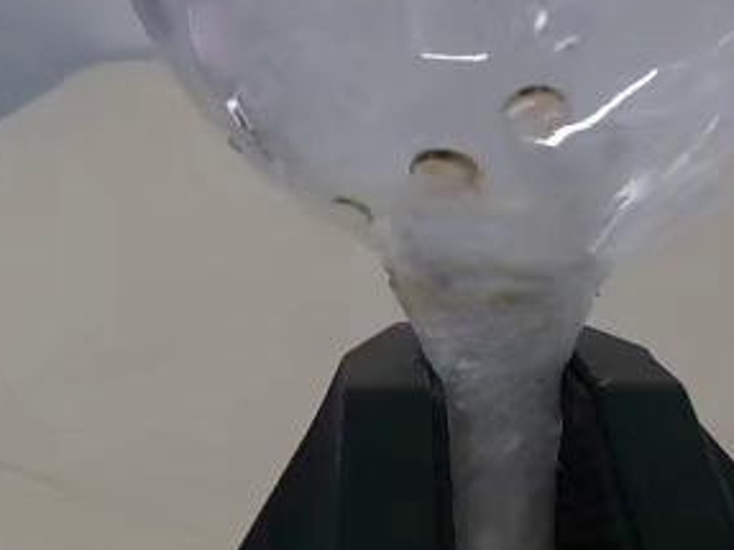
[request] Along the viewing direction, how far away is the spot at <602, 492> (centimetres)? Format: JSON
[reply] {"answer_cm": 7.1}
[request] What is the depth value of the spot at <469, 208> (centimetres)? Format: JSON
[reply] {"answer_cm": 7.7}
[request] Estimate the camera's range to the spot at <684, 180>. I need it in centimetres. Format: JSON
[reply] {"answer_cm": 7.8}
[request] If I'm looking through this camera, how far away is the spot at <630, 139> (centimetres)? Format: JSON
[reply] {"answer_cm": 7.7}
[request] How far is the spot at <474, 546> from the spot at <602, 492> (centimetres)? Format: JSON
[reply] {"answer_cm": 1.4}
[request] Estimate the real-world distance between the spot at <469, 208> and the spot at <630, 139>. I need it in centimetres. Format: JSON
[reply] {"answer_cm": 1.3}
[request] What distance is the spot at <507, 326> from the camera at (centimetres)? Format: JSON
[reply] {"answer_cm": 7.8}
[request] What is the depth value of the spot at <474, 546> (centimetres)? Format: JSON
[reply] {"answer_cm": 8.1}
